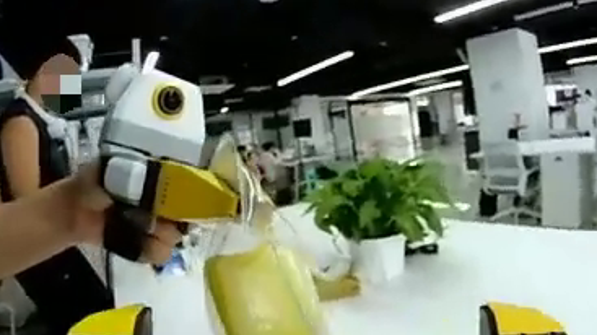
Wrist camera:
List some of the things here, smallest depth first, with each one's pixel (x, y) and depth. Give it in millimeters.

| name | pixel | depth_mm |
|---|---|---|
| green potted plant | [379, 205] | 775 |
| white office chair | [505, 169] | 3048 |

